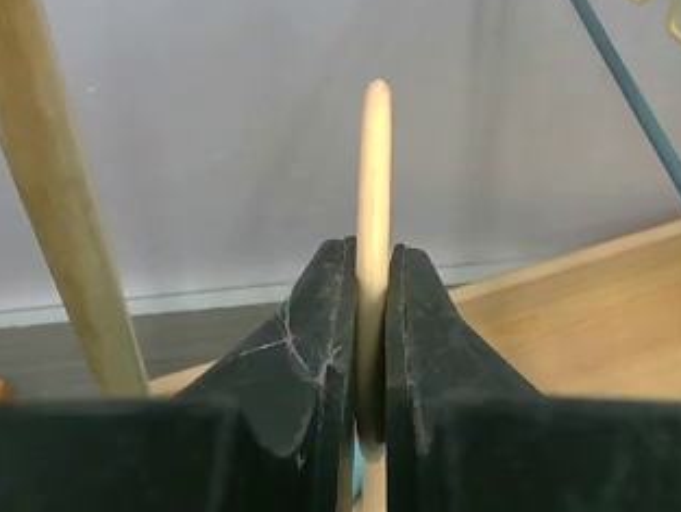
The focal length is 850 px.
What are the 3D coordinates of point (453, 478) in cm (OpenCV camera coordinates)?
(0.5, 1.0, 4.1)

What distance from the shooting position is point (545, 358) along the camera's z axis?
0.72 metres

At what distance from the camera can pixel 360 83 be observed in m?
0.61

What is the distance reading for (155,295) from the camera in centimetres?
76.7

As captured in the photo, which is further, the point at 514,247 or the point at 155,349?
the point at 514,247

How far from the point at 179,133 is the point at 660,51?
36.4 centimetres

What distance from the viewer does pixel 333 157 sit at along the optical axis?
0.67 m

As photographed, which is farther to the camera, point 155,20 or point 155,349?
point 155,349

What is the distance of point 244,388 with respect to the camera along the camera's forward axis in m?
0.09

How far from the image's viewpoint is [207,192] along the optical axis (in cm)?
67.7

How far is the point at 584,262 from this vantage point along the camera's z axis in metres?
0.73

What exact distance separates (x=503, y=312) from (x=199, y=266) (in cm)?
26.5

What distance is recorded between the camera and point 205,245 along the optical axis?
72.7 centimetres

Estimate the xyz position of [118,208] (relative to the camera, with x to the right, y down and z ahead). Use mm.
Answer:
(-174, -38, 676)

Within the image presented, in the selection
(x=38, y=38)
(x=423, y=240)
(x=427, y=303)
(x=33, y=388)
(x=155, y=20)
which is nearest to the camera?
(x=427, y=303)

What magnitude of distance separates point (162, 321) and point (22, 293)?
0.12 meters

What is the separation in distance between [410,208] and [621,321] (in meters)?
0.21

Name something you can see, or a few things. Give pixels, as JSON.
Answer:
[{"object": "pale wooden hanger", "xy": [375, 186]}]
